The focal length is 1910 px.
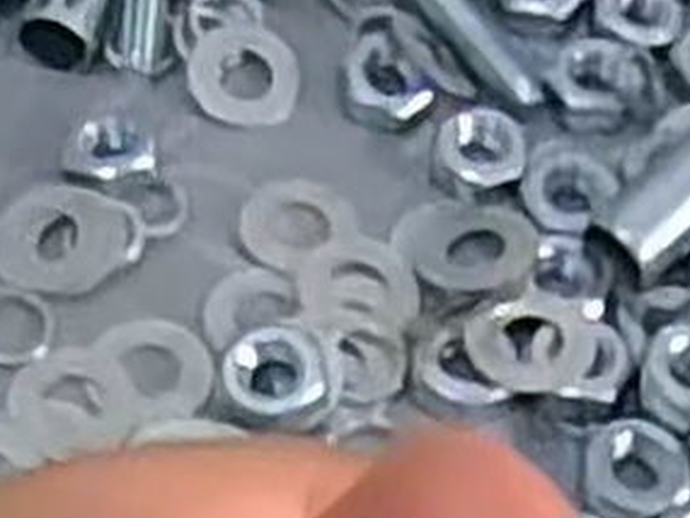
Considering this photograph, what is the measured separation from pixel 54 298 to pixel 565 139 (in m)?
0.077

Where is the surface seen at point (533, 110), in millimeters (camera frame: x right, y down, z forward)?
(27, -21, 275)

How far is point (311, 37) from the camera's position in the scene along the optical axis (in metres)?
0.281

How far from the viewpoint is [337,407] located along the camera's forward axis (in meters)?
0.243

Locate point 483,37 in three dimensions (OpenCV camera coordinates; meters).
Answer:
(0.020, -0.032, 0.278)

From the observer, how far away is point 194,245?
0.845 feet

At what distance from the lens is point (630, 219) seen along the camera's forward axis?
0.252 m

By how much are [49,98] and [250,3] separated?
0.034 m

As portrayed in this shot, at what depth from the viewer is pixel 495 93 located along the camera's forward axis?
0.905 feet

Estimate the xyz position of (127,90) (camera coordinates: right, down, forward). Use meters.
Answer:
(-0.031, -0.024, 0.272)

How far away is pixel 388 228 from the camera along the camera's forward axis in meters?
0.262

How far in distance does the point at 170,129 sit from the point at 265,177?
16 millimetres

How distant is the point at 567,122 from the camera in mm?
274

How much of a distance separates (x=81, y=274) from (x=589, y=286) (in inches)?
2.65

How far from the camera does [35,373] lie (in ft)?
0.798

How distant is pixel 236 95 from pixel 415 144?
1.05 inches

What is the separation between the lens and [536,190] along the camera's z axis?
0.263 m
